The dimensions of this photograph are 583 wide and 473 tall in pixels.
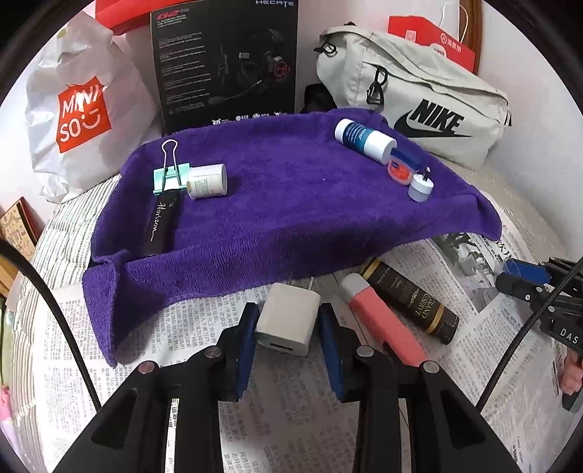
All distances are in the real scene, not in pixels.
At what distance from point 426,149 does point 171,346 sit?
1.364ft

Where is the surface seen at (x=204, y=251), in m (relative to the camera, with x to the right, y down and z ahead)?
(-0.042, 0.000, 0.109)

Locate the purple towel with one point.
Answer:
(291, 218)

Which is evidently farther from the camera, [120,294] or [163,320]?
[163,320]

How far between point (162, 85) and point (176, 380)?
347 mm

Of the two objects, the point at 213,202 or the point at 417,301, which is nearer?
the point at 417,301

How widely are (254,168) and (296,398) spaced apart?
0.678ft

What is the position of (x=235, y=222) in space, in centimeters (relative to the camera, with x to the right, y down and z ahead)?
(-4.0, -2.3, 16.8)

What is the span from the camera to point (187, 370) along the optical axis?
0.06 meters

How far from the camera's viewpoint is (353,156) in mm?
244

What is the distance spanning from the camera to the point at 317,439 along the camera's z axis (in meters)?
0.08

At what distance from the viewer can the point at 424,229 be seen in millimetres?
154

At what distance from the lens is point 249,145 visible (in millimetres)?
250

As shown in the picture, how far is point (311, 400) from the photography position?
3.77 inches

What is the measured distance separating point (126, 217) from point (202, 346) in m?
0.13

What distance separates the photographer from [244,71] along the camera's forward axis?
0.24 meters

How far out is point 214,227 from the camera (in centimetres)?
16.5
